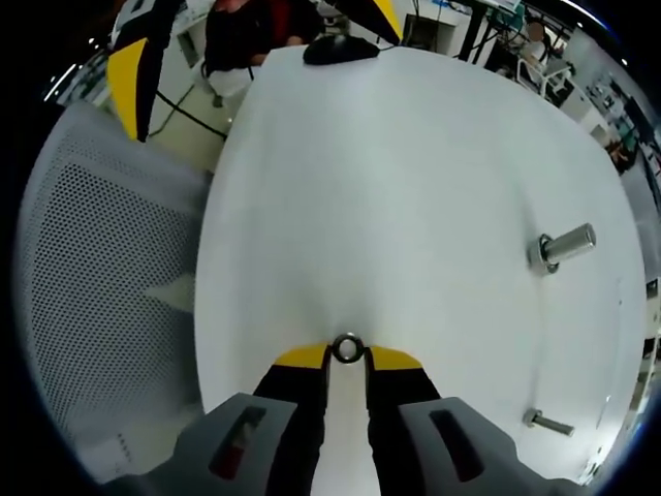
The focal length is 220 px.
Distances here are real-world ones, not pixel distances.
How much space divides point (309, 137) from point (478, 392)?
9.34 inches

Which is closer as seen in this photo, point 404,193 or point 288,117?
point 404,193

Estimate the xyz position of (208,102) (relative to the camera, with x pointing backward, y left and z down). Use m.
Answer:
(-0.826, 0.711, -0.821)

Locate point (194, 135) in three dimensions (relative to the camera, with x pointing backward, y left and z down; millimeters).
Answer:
(-892, 796, -650)

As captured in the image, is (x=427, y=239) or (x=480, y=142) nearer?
(x=427, y=239)

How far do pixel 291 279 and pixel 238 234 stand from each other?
51mm

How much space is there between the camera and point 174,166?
13.9 cm

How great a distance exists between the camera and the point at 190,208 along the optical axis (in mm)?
152

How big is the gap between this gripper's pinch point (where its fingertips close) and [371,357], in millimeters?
38

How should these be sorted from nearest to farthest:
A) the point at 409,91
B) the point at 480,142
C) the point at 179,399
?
the point at 179,399 → the point at 480,142 → the point at 409,91

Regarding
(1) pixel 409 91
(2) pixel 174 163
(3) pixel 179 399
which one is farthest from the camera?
(1) pixel 409 91

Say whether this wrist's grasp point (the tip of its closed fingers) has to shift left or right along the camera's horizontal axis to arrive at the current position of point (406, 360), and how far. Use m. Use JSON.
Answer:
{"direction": "right", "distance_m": 0.026}

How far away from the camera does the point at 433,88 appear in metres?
0.195

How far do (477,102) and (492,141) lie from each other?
0.265 ft

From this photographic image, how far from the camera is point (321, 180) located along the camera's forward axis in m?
0.152

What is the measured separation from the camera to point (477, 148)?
0.545ft

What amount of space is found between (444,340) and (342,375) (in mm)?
67

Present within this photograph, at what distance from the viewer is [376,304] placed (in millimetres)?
128

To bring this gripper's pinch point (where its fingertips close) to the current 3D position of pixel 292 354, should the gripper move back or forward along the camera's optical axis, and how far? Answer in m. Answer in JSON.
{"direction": "back", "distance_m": 0.035}

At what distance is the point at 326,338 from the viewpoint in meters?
0.122

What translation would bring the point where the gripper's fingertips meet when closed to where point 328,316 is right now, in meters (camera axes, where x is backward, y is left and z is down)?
(0.000, 0.010, -0.024)

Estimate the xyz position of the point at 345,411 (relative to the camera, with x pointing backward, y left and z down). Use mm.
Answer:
(-109, -4, 97)

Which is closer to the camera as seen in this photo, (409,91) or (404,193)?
(404,193)

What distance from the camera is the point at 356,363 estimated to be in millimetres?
118

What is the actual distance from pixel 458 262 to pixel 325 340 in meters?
0.100

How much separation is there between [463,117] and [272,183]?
0.214 metres

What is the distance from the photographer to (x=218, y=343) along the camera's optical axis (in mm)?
120
